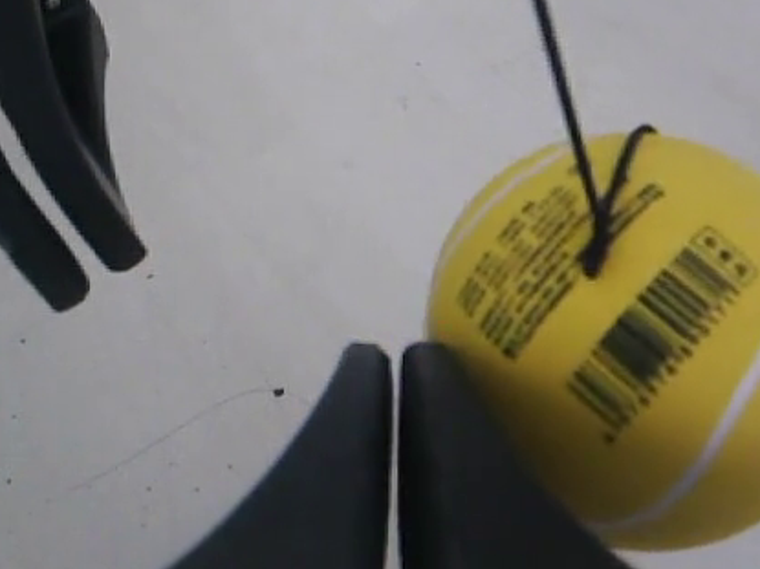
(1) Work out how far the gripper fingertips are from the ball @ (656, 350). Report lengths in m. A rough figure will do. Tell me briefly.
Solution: The gap is 0.04 metres.
